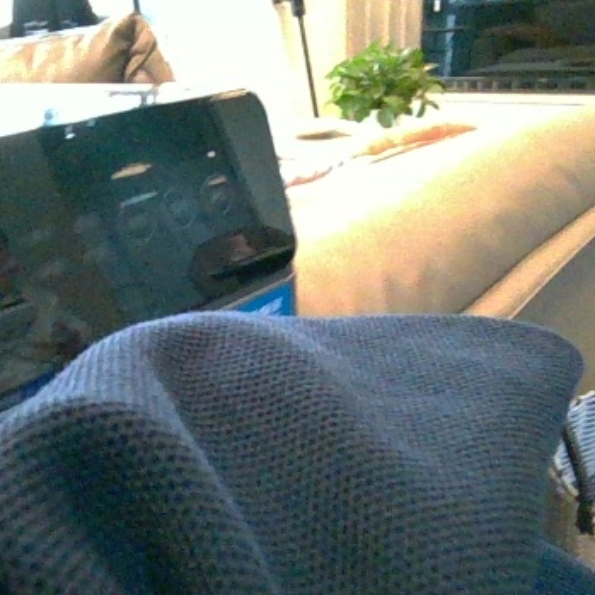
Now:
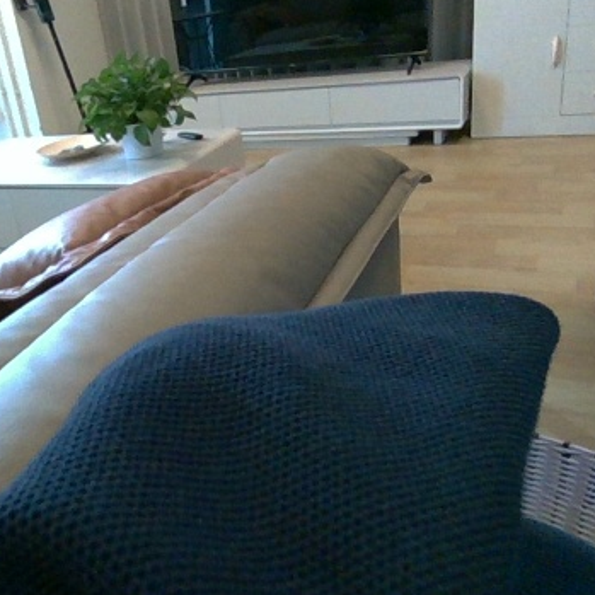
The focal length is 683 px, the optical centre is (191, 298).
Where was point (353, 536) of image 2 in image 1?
on the gripper
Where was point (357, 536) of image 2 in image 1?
on the gripper
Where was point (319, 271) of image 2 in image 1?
out of view
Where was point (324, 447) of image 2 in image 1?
on the gripper
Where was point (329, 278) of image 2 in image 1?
out of view
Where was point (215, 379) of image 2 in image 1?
moved
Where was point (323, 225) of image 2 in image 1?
out of view
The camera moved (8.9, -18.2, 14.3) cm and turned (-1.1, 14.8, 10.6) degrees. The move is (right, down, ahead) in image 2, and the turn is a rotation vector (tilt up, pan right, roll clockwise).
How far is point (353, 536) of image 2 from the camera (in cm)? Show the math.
In image 1: it moves with the camera, so can't triangulate
Estimated depth ≈ 7.0 cm
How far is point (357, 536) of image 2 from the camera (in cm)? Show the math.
In image 1: it moves with the camera, so can't triangulate
Estimated depth ≈ 7.0 cm
